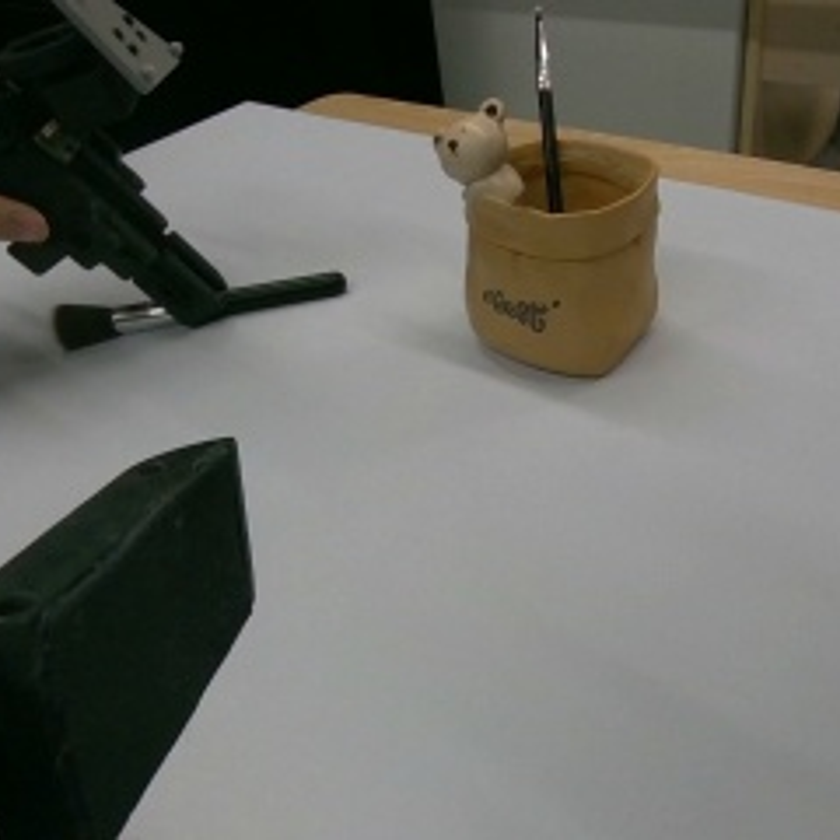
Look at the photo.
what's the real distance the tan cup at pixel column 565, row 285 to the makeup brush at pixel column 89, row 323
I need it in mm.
roughly 259 mm
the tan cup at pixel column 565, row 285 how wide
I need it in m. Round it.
roughly 0.07 m
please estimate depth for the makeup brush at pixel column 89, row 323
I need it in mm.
About 391 mm.
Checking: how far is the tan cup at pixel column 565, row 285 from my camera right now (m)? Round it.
The tan cup at pixel column 565, row 285 sits about 0.29 m away.
